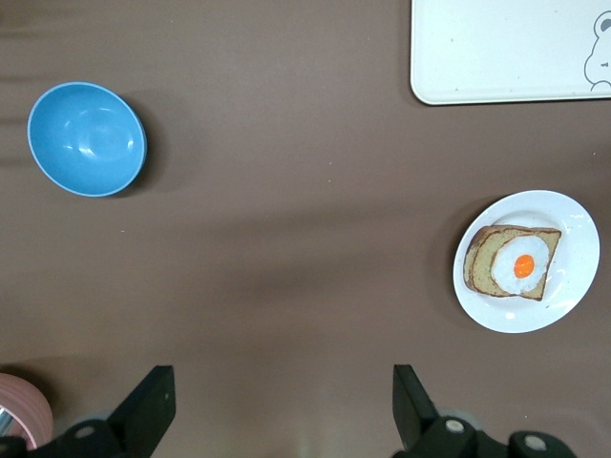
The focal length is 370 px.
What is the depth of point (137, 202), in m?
0.516
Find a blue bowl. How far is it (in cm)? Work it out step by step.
Pixel: (86, 134)
Edge pixels: (48, 176), (123, 101)
Size in the image = √((123 - 48)² + (176 - 101)²) = 106 px
Physical size ≈ 13.2 cm
Depth = focal length · physical size / size in the image = 370 · 13.2 / 106 = 46.1 cm
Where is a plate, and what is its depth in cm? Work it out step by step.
Pixel: (531, 209)
Edge pixels: (471, 316), (582, 206)
Size in the image = √((582 - 471)² + (316 - 206)²) = 156 px
Physical size ≈ 22.5 cm
Depth = focal length · physical size / size in the image = 370 · 22.5 / 156 = 53.4 cm
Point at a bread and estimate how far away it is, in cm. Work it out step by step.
Pixel: (491, 239)
Edge pixels: (508, 296), (514, 225)
Size in the image = √((514 - 508)² + (296 - 225)²) = 71 px
Physical size ≈ 10.8 cm
Depth = focal length · physical size / size in the image = 370 · 10.8 / 71 = 56.3 cm
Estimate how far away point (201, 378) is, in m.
0.589
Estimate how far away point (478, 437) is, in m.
0.100
